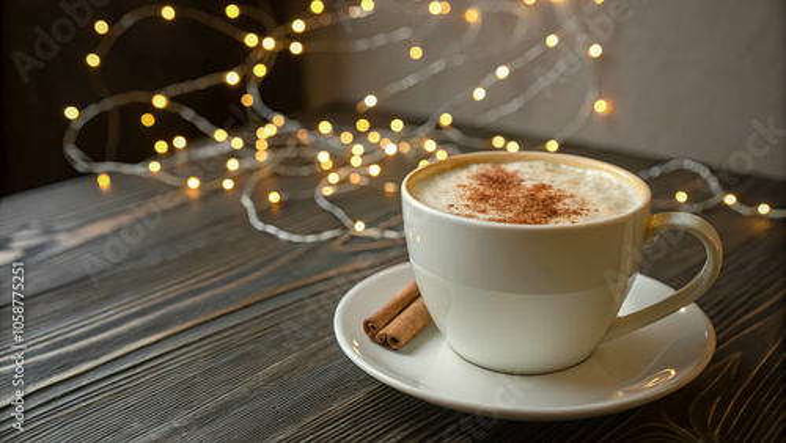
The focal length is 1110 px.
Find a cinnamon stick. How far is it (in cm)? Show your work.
Pixel: (390, 310)
Edges: (365, 332), (417, 286)
Size in pixels = sqrt((417 - 365)^2 + (332 - 286)^2) = 69 px
Physical size ≈ 3.0 cm
Distance = focal length * physical size / size in pixels = 1110 * 3.0 / 69 = 48.3 cm
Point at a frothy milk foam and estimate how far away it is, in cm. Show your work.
Pixel: (528, 194)
Edges: (412, 190), (640, 195)
Size in pixels = sqrt((640 - 412)^2 + (195 - 190)^2) = 228 px
Physical size ≈ 9.5 cm
Distance = focal length * physical size / size in pixels = 1110 * 9.5 / 228 = 46.2 cm
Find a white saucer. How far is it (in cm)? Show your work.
Pixel: (532, 395)
Edges: (340, 344), (705, 366)
Size in pixels = sqrt((705 - 340)^2 + (366 - 344)^2) = 366 px
Physical size ≈ 14.6 cm
Distance = focal length * physical size / size in pixels = 1110 * 14.6 / 366 = 44.3 cm
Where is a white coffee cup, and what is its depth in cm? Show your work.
Pixel: (538, 272)
Edges: (415, 275), (717, 272)
Size in pixels = sqrt((717 - 415)^2 + (275 - 272)^2) = 302 px
Physical size ≈ 11.7 cm
Distance = focal length * physical size / size in pixels = 1110 * 11.7 / 302 = 43.0 cm
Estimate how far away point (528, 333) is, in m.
0.434
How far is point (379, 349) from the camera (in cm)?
45.9
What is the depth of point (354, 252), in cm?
60.7
